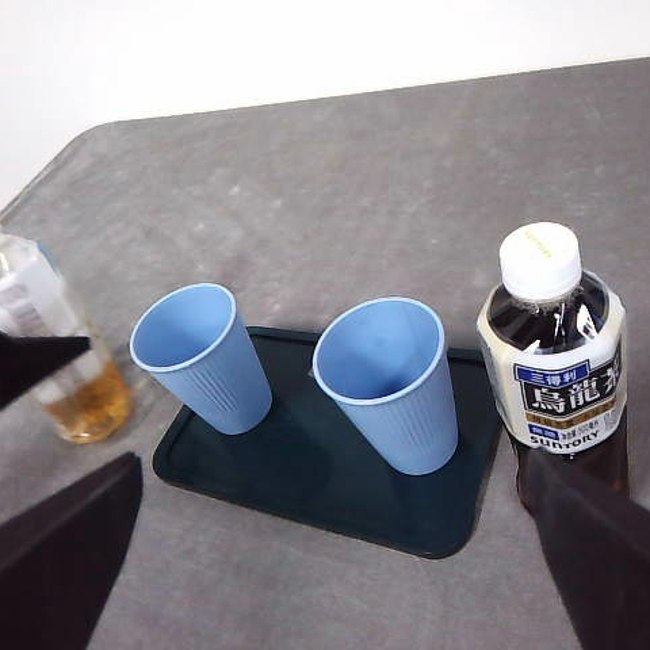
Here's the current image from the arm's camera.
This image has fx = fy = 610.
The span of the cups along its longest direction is 12.0 centimeters.
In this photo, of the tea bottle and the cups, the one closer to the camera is the cups.
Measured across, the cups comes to 7.3 centimeters.
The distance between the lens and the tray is 45.7 centimeters.
